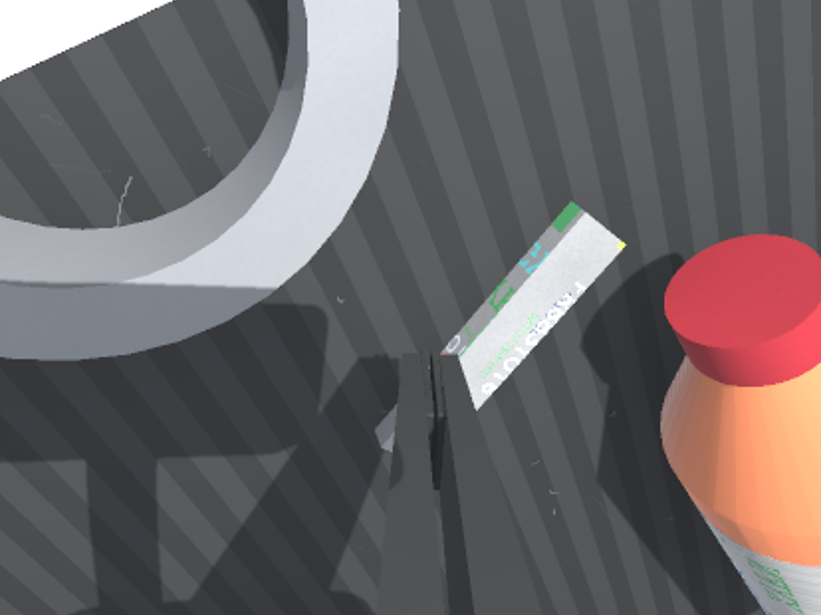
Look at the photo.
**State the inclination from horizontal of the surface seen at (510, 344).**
around 0 deg

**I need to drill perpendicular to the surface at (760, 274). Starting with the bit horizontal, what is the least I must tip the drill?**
around 0 deg

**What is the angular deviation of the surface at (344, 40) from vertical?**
around 90 deg

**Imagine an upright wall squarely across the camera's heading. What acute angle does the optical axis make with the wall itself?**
around 35 deg

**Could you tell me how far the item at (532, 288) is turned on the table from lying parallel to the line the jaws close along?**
around 53 deg

